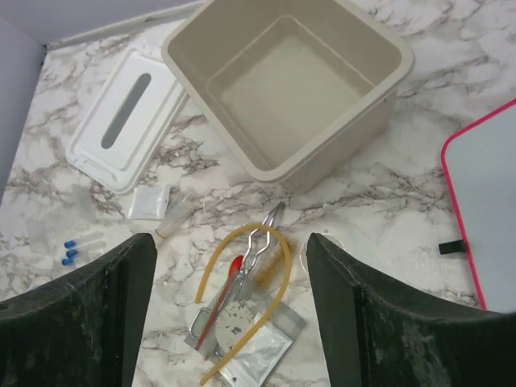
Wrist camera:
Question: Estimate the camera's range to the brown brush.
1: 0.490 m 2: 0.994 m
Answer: 1

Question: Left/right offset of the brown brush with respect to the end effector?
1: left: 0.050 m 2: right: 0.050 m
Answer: 2

